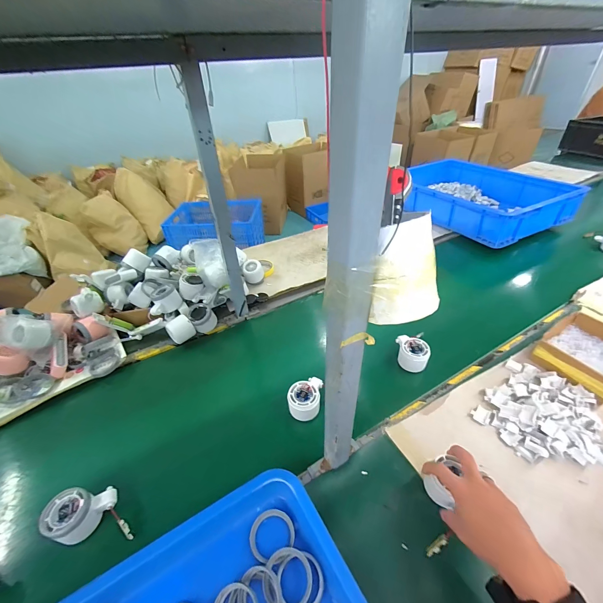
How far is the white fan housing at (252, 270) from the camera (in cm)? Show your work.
Edges: (253, 259), (253, 284)
Actual span ≈ 7.5 cm
Apparent span = 284 - 259 = 25 px
Focal length ≈ 290 px
Depth = focal length * actual span / apparent span = 290 * 7.5 / 25 = 87.0 cm
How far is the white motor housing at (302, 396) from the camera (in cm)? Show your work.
Edges: (309, 377), (309, 421)
Actual span ≈ 8.2 cm
Apparent span = 421 - 377 = 44 px
Depth = focal length * actual span / apparent span = 290 * 8.2 / 44 = 54.0 cm
